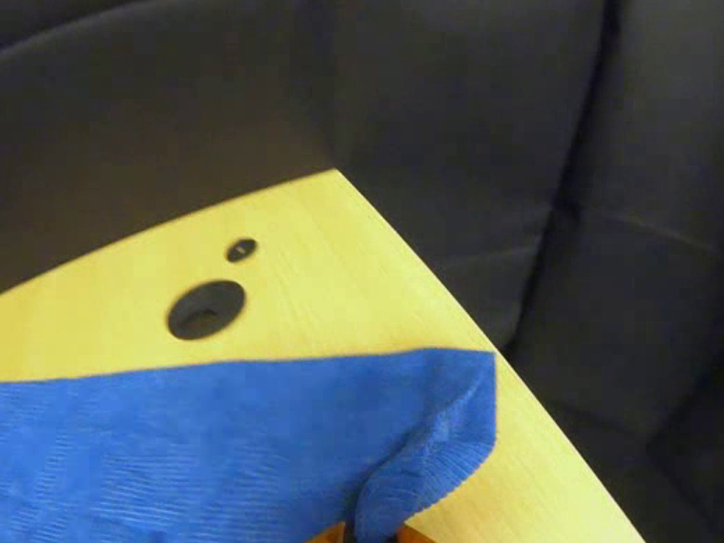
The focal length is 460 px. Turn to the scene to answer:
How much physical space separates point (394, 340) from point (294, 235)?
5.19 inches

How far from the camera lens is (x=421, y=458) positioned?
0.155 m

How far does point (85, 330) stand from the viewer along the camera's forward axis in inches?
9.92

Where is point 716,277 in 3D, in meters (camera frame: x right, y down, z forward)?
(0.411, -0.014, 0.400)

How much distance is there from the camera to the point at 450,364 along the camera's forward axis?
0.199 m

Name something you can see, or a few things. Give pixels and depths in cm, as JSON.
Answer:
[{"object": "table", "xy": [579, 528], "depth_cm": 13.3}]

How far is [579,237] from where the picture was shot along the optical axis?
527 mm

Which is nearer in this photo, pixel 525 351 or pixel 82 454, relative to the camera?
pixel 82 454

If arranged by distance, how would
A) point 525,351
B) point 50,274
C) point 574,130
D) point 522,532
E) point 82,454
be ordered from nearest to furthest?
point 522,532, point 82,454, point 50,274, point 574,130, point 525,351

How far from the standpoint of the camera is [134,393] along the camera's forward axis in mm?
208

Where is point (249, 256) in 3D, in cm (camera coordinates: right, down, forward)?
(-7.6, -1.3, 29.9)

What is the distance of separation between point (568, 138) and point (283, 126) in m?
0.340

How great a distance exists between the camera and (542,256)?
60.5cm

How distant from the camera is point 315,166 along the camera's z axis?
0.397 m

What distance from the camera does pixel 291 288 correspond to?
10.36 inches

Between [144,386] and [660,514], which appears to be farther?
[660,514]

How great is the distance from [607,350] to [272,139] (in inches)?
21.48

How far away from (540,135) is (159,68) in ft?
1.291
